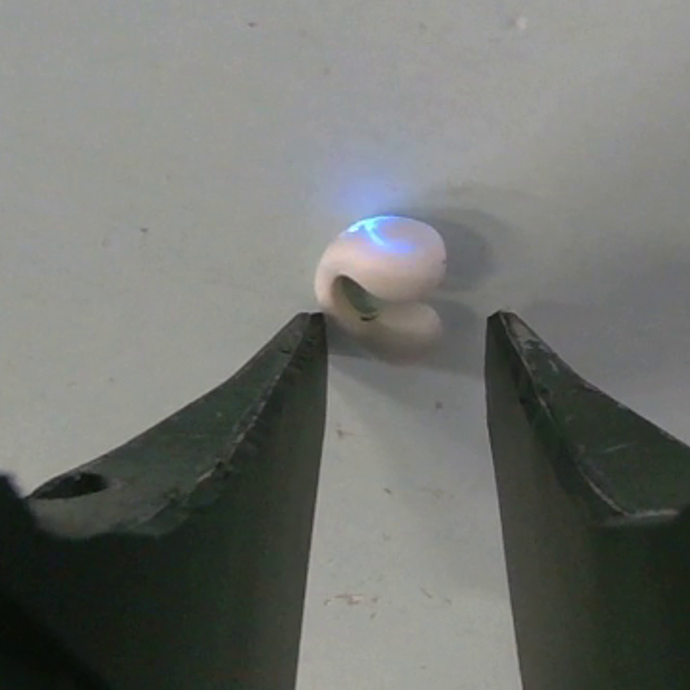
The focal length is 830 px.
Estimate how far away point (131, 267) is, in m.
0.143
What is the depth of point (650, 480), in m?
0.075
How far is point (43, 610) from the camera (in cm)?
4.3
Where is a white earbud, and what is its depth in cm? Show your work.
Location: (380, 269)
Edge pixels: (314, 280), (431, 290)
Span in the image = √((431 - 314)² + (290 - 280)²) = 117 px
True span ≈ 2.1 cm
Distance from the camera = focal length · true span / span in the image = 830 · 2.1 / 117 = 14.9 cm
